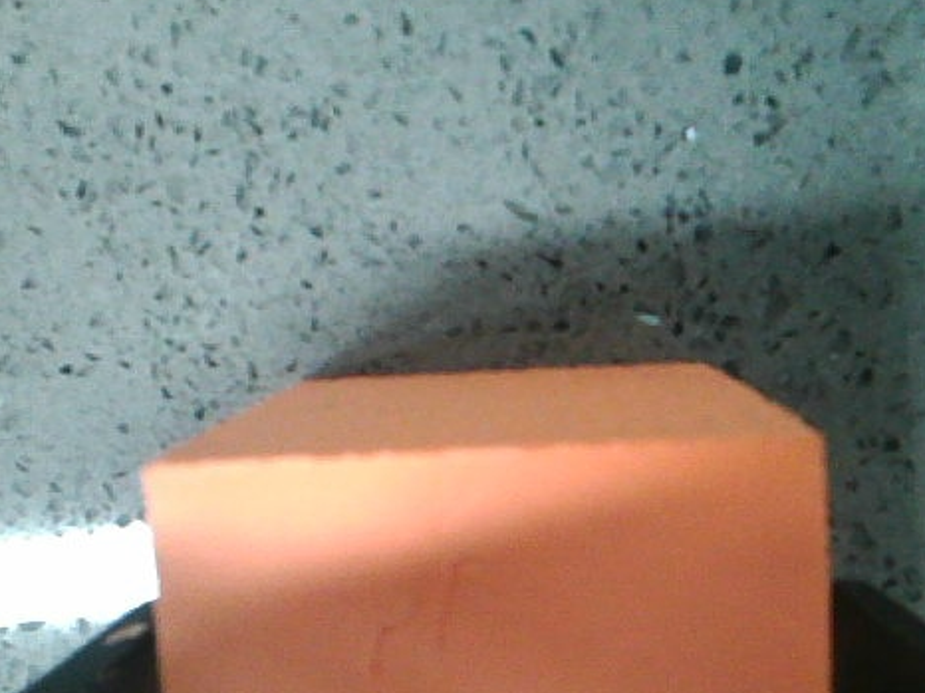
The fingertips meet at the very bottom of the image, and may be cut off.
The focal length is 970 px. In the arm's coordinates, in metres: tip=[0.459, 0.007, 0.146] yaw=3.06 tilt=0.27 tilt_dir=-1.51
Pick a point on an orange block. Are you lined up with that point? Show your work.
Orange block: at (495, 620)
Spot straight below the gripper: (524, 666)
Offset right in the picture ~ -0.002 m
Offset up in the picture ~ 0.015 m
Picture right, in the arm's axes = (cos(yaw), sin(yaw)) = (cos(3.06), sin(3.06)) = (-0.997, 0.082)
Picture up, in the arm's axes = (-sin(yaw), cos(yaw)) = (-0.082, -0.997)
Move = offset right * picture right + offset up * picture up = -0.002 * (-0.997, 0.082) + 0.015 * (-0.082, -0.997) = (0.001, -0.015) m
Goal = tip + move = (0.459, 0.007) + (0.001, -0.015) = (0.460, -0.008) m
Length of the move = sqrt(0.001**2 + (-0.015)**2) = 0.015 m
Lined up (within 0.02 m)? 0.015 < 0.02, so yes
